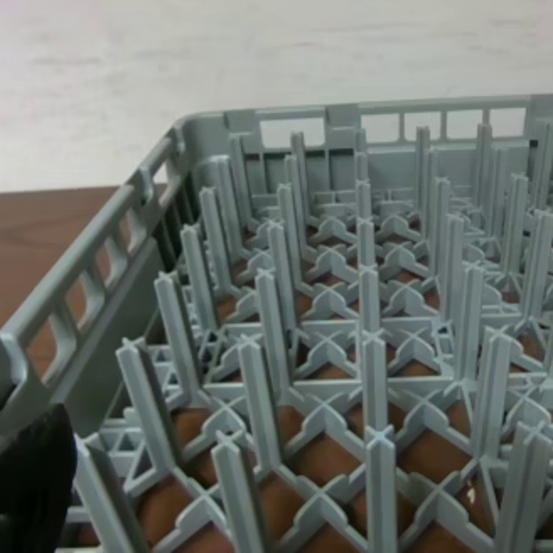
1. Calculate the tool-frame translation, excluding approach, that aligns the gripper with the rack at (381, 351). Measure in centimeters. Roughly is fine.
right by 2 and down by 7
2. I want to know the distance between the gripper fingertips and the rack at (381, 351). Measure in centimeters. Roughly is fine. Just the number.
14
